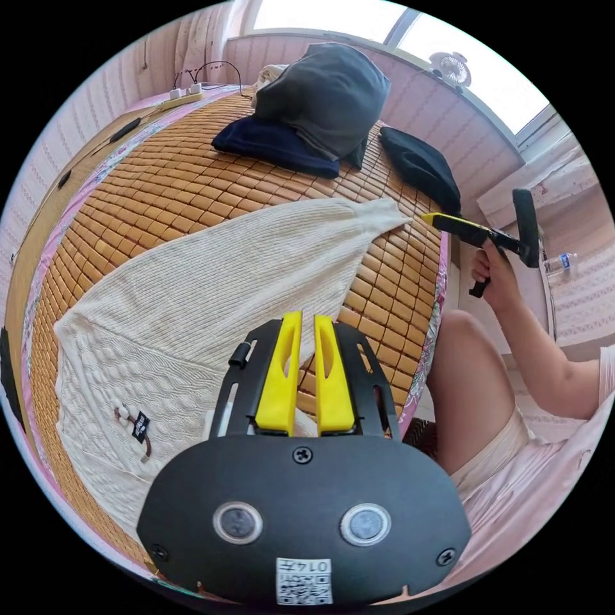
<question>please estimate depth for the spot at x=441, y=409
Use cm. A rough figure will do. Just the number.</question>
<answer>26</answer>
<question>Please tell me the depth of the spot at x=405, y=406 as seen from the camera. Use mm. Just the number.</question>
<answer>211</answer>
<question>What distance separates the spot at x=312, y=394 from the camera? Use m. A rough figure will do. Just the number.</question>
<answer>0.20</answer>
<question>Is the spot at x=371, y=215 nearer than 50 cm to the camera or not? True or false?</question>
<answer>True</answer>
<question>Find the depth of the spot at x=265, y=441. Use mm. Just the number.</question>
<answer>48</answer>
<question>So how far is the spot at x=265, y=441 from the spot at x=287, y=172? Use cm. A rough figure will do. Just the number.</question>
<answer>35</answer>
